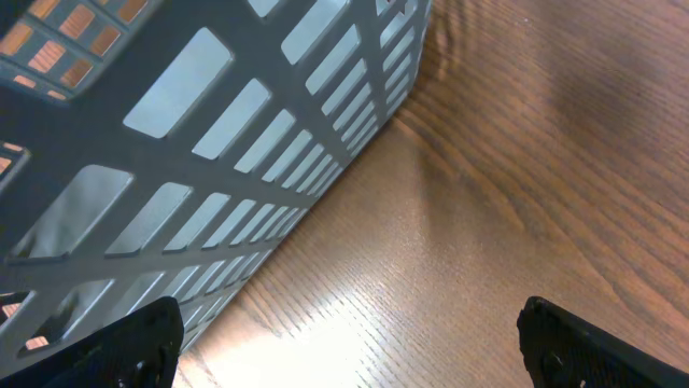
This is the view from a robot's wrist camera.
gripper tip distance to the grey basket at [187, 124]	6.3 centimeters
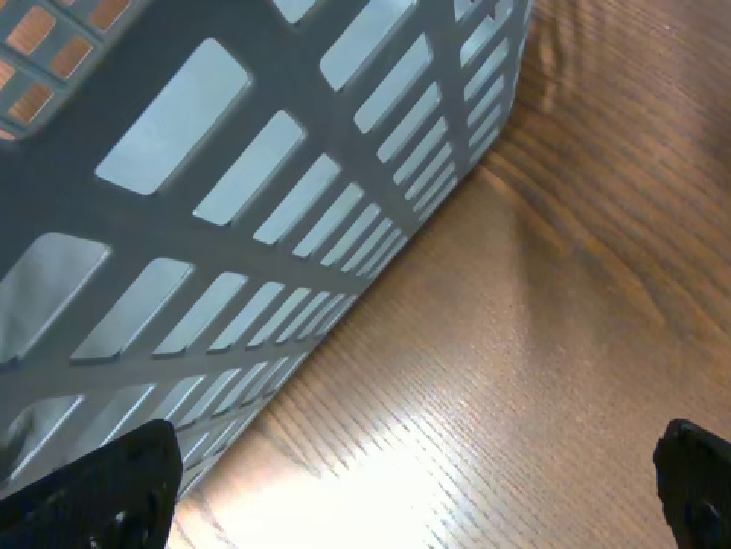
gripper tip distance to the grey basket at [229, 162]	6.2 centimeters
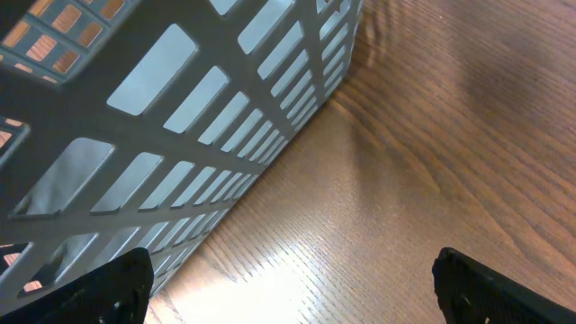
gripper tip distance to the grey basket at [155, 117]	6.1 centimeters
